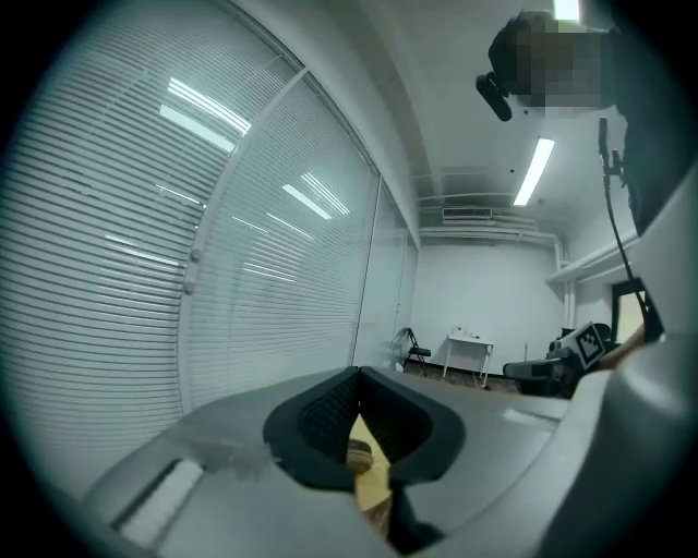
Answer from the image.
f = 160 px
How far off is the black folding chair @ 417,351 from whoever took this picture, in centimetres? 283.0 centimetres from the camera.
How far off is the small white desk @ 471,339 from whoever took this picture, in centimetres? 265.2 centimetres from the camera.
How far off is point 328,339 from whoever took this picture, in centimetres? 104.7 centimetres from the camera.
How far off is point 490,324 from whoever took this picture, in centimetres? 272.1 centimetres from the camera.
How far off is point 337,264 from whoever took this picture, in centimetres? 107.8 centimetres from the camera.
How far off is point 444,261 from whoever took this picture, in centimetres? 332.2 centimetres from the camera.
